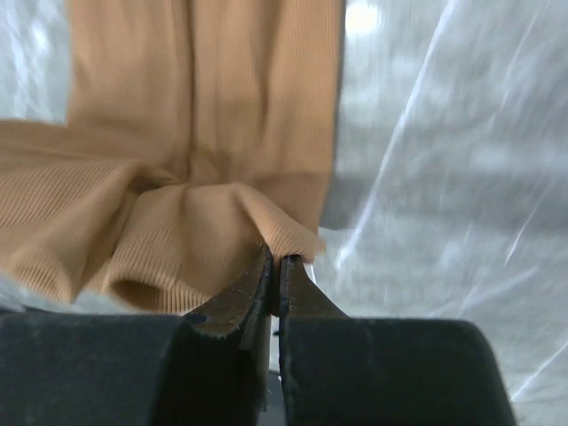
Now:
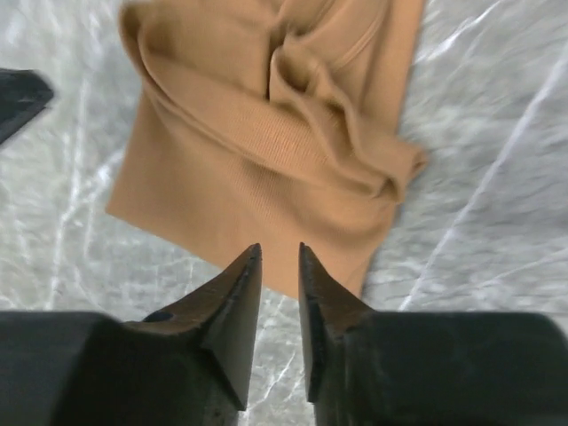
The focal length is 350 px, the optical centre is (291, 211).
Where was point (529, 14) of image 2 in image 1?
out of view
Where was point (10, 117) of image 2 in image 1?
moved
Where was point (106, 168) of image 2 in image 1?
[40, 28]
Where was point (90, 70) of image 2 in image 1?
out of view
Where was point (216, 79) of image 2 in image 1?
out of view
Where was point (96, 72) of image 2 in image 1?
out of view
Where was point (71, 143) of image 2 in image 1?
out of view
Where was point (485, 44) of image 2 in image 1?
out of view
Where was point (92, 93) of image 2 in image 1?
out of view
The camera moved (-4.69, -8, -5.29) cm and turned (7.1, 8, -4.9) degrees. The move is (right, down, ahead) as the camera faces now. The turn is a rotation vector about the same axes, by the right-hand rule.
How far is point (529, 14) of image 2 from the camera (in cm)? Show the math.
Same point in image 1: out of view, so can't triangulate
Estimated depth ≈ 18.7 cm
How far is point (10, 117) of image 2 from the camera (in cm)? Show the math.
Same point in image 1: it moved, so can't triangulate
Estimated depth ≈ 14.5 cm
